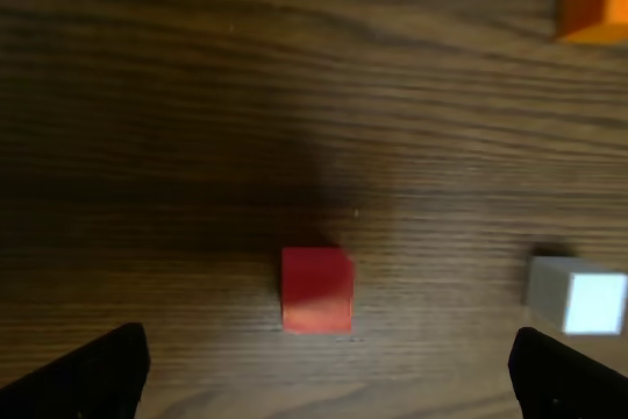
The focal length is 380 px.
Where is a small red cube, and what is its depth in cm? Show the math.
Location: (318, 289)
Opposite edges: (316, 247), (316, 333)
Size in pixels = 333 - 247 = 86 px
Physical size ≈ 3.4 cm
Distance from the camera = focal length × physical size / size in pixels = 380 × 3.4 / 86 = 15.0 cm
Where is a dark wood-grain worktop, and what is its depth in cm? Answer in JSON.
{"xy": [136, 140], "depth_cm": 14.9}
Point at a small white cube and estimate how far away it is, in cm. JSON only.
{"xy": [577, 296], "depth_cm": 15.5}
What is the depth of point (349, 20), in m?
0.154
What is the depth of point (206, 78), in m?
0.149
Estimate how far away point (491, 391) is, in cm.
18.5
